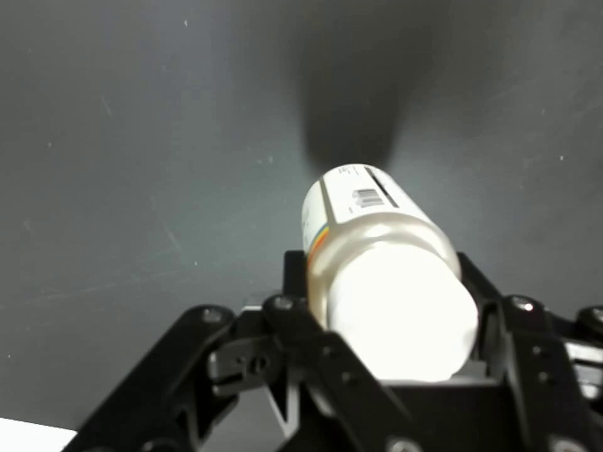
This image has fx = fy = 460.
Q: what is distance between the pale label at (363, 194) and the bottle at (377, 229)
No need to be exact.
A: 0.03 metres
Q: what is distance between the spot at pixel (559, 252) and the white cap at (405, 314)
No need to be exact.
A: 0.20 metres
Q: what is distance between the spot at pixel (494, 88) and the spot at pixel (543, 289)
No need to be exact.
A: 0.14 metres
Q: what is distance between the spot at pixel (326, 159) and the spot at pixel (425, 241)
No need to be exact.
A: 0.13 metres
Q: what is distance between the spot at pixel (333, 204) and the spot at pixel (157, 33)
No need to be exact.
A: 0.14 metres
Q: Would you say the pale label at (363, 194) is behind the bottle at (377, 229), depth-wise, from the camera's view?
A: yes
